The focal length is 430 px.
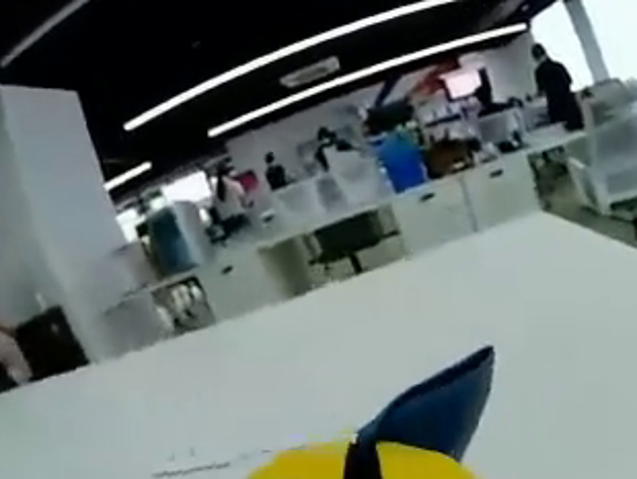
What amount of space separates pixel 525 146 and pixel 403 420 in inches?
100.31

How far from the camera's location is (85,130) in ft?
11.080

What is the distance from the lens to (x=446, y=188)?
2.224m

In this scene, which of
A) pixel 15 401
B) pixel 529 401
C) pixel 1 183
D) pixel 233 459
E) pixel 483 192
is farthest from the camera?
pixel 1 183

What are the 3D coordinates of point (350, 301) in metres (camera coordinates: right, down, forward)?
(0.063, 0.123, 0.860)

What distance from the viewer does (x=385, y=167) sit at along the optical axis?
8.000ft

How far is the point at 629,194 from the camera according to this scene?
1588mm

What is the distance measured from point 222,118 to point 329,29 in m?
1.834

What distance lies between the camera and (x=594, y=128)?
1614 mm

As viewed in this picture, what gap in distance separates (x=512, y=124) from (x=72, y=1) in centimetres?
293.0

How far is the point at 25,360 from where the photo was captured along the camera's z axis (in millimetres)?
2351

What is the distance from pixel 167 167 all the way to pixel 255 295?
394.0cm

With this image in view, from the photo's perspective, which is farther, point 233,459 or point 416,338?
point 416,338

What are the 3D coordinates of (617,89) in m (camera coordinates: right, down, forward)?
(1.317, -0.696, 1.532)

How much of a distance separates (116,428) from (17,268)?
105.37 inches

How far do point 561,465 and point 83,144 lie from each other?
390.4cm

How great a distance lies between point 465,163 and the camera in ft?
7.546

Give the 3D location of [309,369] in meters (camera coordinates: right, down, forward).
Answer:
(-0.016, 0.193, 0.632)

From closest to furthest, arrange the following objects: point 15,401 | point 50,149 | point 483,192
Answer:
point 15,401, point 483,192, point 50,149

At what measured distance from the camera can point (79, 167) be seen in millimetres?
3177

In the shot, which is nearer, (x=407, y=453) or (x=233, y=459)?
(x=407, y=453)

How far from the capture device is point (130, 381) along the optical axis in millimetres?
885

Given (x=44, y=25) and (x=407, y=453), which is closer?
(x=407, y=453)
